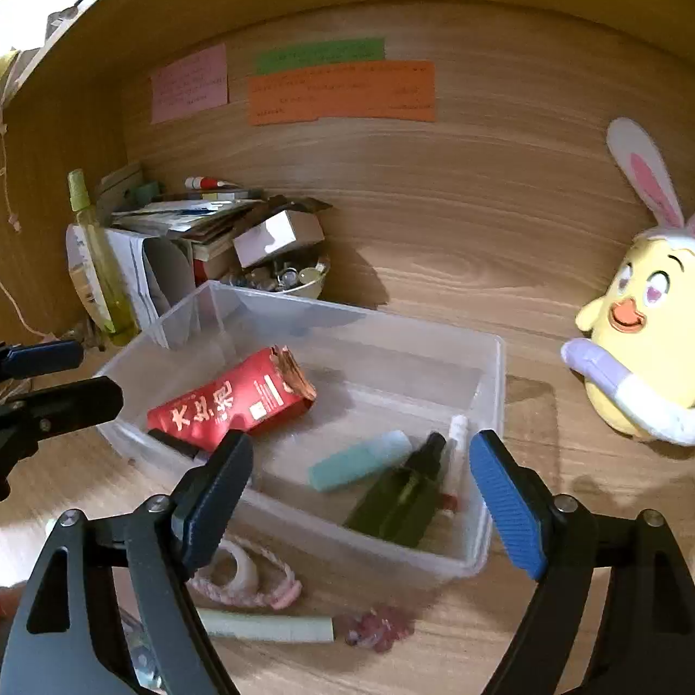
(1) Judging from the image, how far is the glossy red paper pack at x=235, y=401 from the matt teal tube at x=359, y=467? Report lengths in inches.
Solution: Close to 4.1 in.
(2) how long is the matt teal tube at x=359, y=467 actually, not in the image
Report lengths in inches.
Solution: Around 2.9 in, longest side.
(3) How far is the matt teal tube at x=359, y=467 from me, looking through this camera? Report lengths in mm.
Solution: Looks like 209 mm.
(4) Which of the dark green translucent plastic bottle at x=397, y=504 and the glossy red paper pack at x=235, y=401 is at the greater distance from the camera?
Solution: The glossy red paper pack lies farther out.
